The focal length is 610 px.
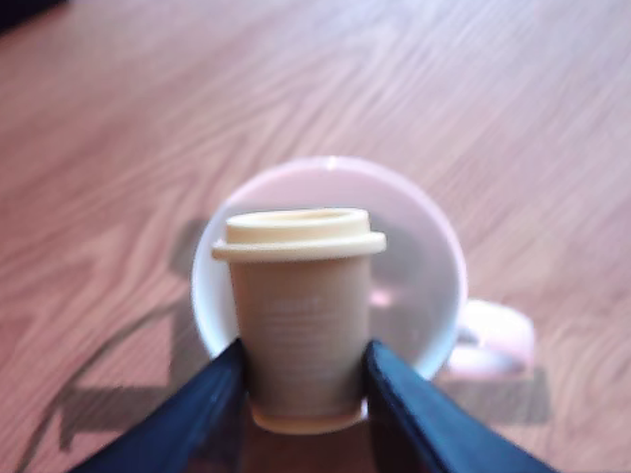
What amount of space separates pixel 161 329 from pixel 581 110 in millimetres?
223

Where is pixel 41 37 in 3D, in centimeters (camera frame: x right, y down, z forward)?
(-14.5, -10.6, 31.5)

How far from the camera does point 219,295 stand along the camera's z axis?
19.6cm

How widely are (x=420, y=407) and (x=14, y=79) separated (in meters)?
0.287

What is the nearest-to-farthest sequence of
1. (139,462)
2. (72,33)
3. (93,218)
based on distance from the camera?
(139,462)
(93,218)
(72,33)

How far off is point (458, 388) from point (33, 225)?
0.199 m

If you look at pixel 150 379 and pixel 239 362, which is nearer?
pixel 239 362

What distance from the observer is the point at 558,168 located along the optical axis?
0.959 feet

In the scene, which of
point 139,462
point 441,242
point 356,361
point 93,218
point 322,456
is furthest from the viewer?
point 93,218

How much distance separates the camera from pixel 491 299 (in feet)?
0.876

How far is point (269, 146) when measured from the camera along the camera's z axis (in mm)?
293

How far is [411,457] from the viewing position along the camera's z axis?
3.75 inches

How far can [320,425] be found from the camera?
11.8 cm

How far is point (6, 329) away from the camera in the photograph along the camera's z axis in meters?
0.255

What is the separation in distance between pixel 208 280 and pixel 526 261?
0.151m

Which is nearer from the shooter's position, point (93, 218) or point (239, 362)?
point (239, 362)

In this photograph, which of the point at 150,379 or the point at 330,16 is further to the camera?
the point at 330,16

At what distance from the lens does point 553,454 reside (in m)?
0.244

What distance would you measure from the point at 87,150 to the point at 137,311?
0.086m

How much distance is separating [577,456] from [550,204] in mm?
106

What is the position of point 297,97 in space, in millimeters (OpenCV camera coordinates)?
(-9, -69, 304)

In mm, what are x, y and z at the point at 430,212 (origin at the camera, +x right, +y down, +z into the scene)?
(36, -7, 194)

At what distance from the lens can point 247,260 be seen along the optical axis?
10.9 centimetres
